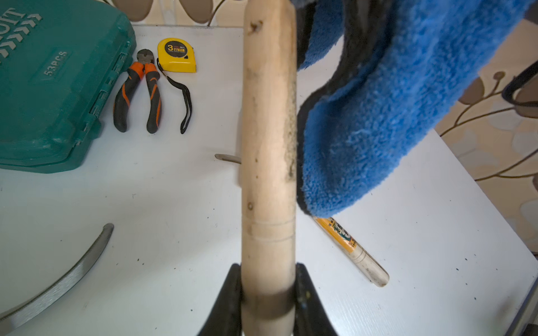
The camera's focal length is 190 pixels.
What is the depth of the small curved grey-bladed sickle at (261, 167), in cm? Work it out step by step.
Real size ≈ 2.1 cm
Edge pixels: (240, 167), (296, 168)
Apparent size = √((296 - 240)² + (168 - 167)²) = 56 px
Depth = focal length · real size / apparent size = 190 · 2.1 / 56 = 7.1 cm
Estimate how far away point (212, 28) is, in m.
0.41
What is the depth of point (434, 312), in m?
0.28
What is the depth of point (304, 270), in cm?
7.6
